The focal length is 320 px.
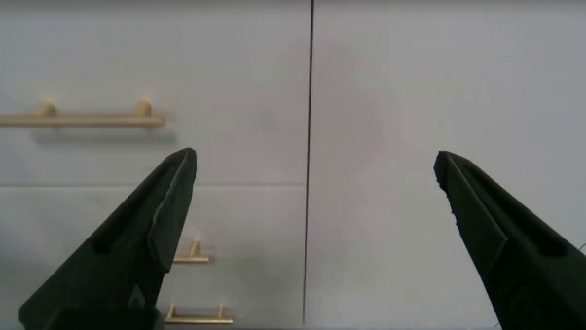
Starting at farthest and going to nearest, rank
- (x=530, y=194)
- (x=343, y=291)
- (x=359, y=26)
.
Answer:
(x=343, y=291), (x=530, y=194), (x=359, y=26)

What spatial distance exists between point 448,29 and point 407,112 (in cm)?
8.1

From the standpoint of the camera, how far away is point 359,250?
47.7cm

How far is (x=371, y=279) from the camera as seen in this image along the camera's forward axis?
0.551 meters

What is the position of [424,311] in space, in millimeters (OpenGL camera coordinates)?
(283, -314, -677)

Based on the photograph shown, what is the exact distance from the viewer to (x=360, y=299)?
607 millimetres

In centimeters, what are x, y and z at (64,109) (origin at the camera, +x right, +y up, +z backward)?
(-20.6, 5.0, -28.7)

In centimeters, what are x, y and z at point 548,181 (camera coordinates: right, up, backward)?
(31.1, -2.0, -38.3)

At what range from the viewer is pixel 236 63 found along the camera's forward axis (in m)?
0.263

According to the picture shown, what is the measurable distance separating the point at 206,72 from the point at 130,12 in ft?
0.221

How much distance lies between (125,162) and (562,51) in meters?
0.414

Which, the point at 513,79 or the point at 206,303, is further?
the point at 206,303

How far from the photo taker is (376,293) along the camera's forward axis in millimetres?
593

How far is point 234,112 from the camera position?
296mm

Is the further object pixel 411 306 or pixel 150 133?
pixel 411 306

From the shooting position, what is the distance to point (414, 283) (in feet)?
1.875

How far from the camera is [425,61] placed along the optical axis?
0.264 meters

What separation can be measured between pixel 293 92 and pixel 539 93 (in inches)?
8.88

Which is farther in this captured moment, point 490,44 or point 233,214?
point 233,214

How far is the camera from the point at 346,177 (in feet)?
1.193

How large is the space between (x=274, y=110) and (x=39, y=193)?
291 millimetres

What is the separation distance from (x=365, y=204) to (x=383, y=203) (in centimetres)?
2.2

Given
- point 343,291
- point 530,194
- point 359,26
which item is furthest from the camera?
point 343,291
